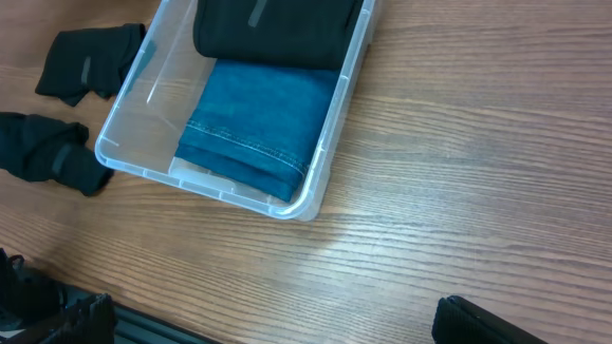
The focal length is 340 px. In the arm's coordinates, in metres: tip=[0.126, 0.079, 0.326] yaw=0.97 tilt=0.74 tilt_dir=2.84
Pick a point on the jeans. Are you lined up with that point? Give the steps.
Jeans: pixel (249, 137)
Spot straight below the gripper: (350, 292)
Error right in the image ~ -0.113 m
Error up in the image ~ 0.190 m
Image right, in the arm's axes = (cos(yaw), sin(yaw)) = (cos(0.97), sin(0.97)) = (0.565, 0.825)
Image up, in the arm's axes = (-sin(yaw), cos(yaw)) = (-0.825, 0.565)
Move = error right * image right + error up * image up = -0.113 * (0.565, 0.825) + 0.190 * (-0.825, 0.565) = (-0.221, 0.014) m
Target = tip + move = (0.126, 0.079) + (-0.221, 0.014) = (-0.095, 0.093) m
Distance to move = sqrt((-0.221)**2 + 0.014**2) = 0.221 m
Lined up (within 0.02 m)? 0.221 >= 0.02, so no
